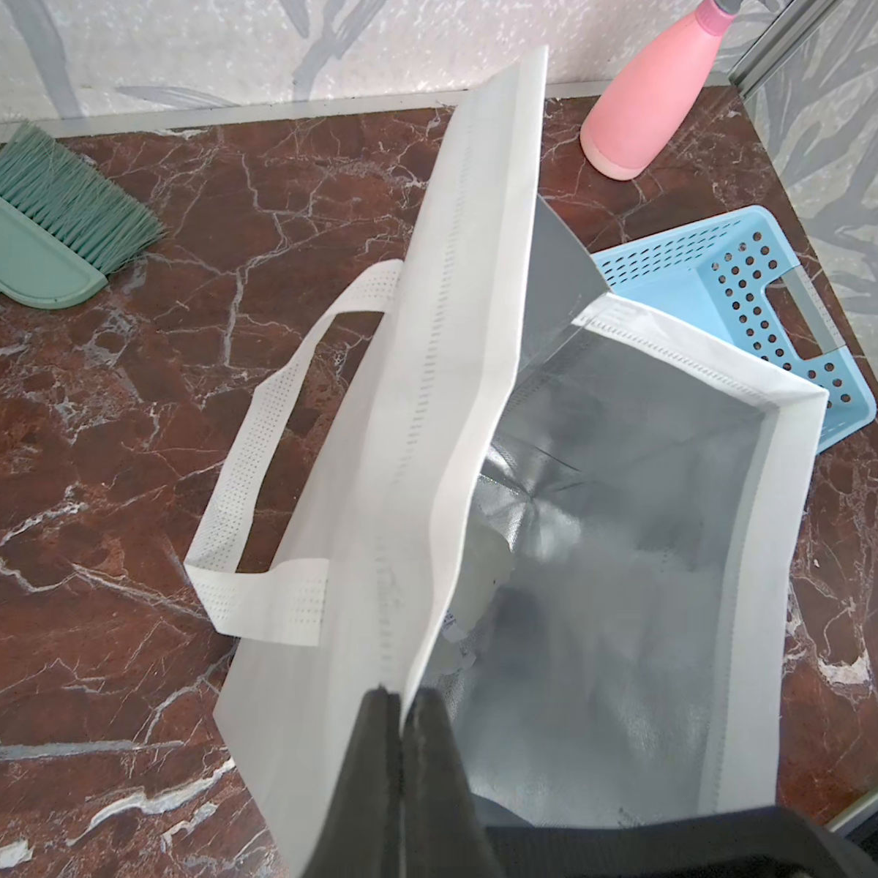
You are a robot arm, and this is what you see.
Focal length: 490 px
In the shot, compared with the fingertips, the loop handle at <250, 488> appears higher.
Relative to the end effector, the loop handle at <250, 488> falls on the left.
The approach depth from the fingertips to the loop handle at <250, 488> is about 25.4 centimeters.
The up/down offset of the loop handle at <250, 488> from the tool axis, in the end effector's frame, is 11.4 centimeters down.
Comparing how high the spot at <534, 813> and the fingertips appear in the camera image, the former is lower.
